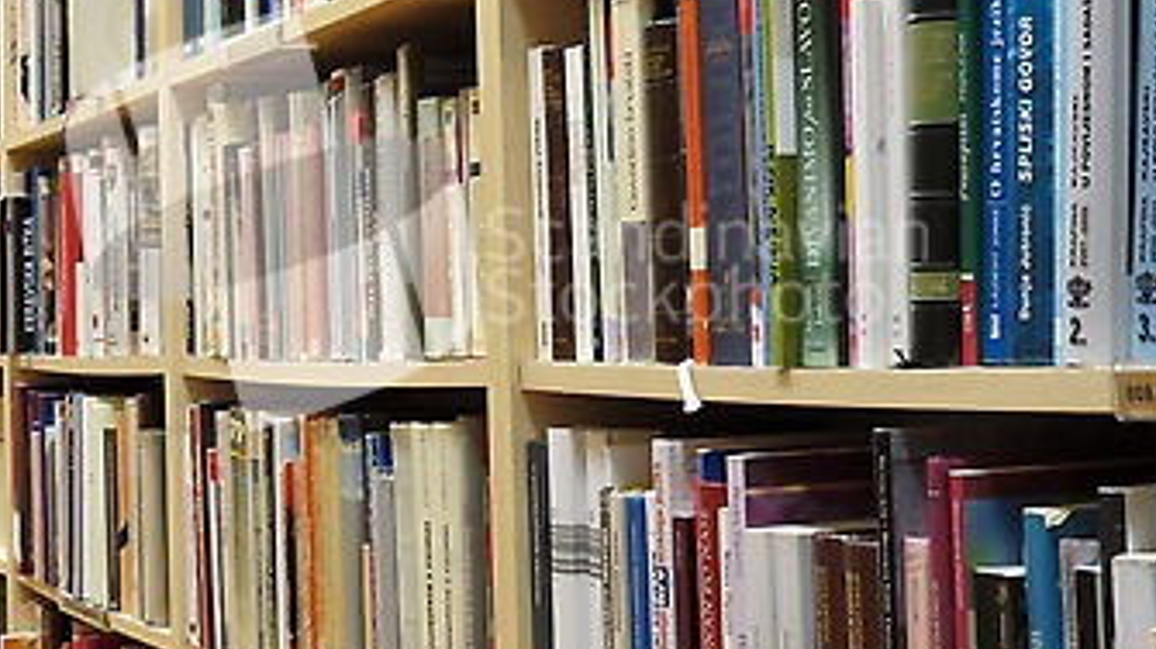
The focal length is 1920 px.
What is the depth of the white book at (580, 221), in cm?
145.0
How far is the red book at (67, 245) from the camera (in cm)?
274.9
